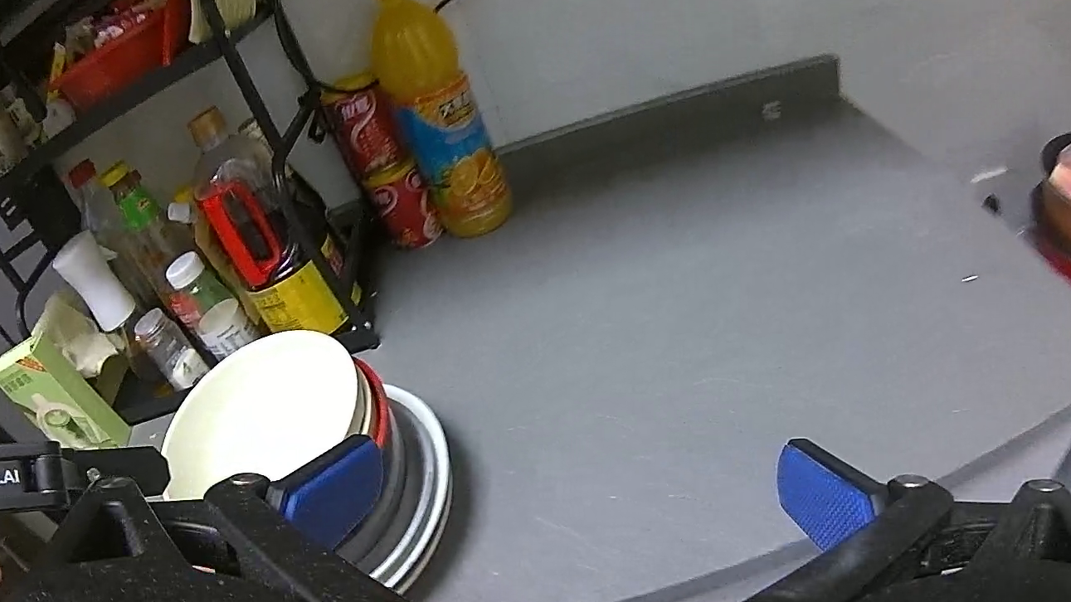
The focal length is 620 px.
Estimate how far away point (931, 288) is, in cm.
43.8
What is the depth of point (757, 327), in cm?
45.9
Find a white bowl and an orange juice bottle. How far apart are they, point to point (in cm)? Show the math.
White bowl: pixel (272, 405), depth: about 37.8 cm
Orange juice bottle: pixel (416, 57), depth: about 52.5 cm
Gap across the image: about 30.0 cm
Depth gap = 52.5 - 37.8 = 14.7 cm
Distance = sqrt(gap across the image^2 + depth gap^2) = sqrt(30.0^2 + 14.7^2) = 33.4 cm
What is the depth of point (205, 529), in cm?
7.6
